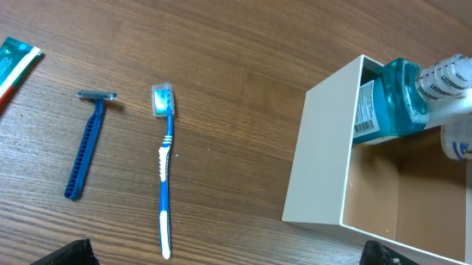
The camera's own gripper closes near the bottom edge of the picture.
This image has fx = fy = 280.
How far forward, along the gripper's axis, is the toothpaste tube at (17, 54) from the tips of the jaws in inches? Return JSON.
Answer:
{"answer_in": 8.6}
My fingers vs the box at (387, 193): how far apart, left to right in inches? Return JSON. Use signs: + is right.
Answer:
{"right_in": 9.1}
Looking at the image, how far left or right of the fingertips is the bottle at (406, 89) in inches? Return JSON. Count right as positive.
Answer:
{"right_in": 6.6}
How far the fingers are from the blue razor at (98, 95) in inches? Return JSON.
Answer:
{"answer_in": 9.8}
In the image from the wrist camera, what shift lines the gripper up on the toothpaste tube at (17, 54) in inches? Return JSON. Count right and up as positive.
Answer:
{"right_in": -8.1, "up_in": 1.7}
